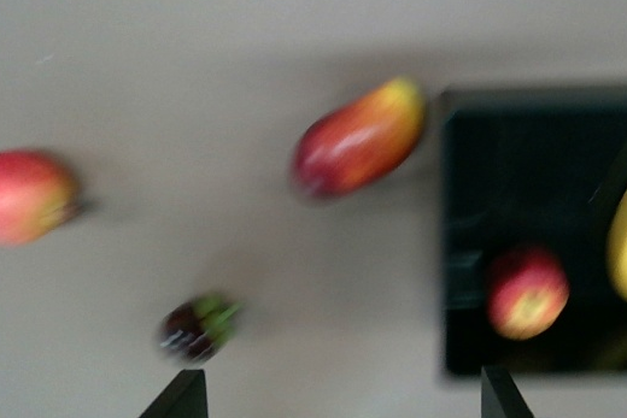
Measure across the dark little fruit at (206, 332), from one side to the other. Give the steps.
Real size ≈ 5.6 cm
Opposite edges: (180, 306), (221, 347)
Size in pixels = √((221 − 180)² + (347 − 306)²) = 58 px
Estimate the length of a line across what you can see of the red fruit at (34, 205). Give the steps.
Real size ≈ 7.8 cm
Opposite edges: (34, 149), (34, 240)
Size in pixels = 240 − 149 = 91 px
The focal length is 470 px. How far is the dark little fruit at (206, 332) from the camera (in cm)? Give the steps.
Distance from the camera = focal length × real size ÷ size in pixels = 470 × 5.6 ÷ 58 = 45.4 cm
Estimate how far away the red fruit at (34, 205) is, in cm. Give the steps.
Distance from the camera = focal length × real size ÷ size in pixels = 470 × 7.8 ÷ 91 = 40.3 cm
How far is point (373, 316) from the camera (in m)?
0.49
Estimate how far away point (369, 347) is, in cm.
51.2
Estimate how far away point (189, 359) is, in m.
0.45
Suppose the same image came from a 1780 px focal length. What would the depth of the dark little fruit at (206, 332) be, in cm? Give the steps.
Distance from the camera = focal length × real size ÷ size in pixels = 1780 × 5.6 ÷ 58 = 171.9 cm
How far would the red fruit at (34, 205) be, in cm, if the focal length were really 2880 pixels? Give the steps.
Distance from the camera = focal length × real size ÷ size in pixels = 2880 × 7.8 ÷ 91 = 246.9 cm
